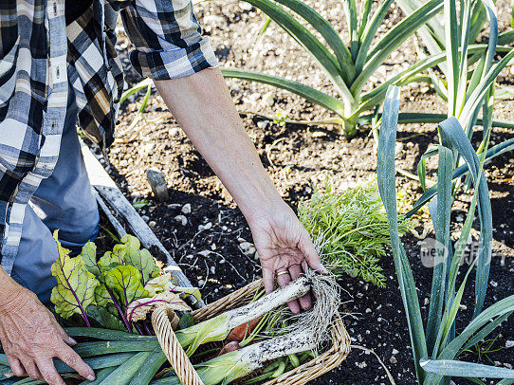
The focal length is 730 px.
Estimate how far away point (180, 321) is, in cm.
105.9
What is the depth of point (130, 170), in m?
1.384
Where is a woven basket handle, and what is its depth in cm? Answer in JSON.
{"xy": [184, 366], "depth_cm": 91.5}
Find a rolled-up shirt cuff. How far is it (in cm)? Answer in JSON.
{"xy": [174, 61], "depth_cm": 97.6}
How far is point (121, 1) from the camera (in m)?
0.962
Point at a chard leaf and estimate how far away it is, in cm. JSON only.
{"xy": [71, 284], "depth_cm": 100.6}
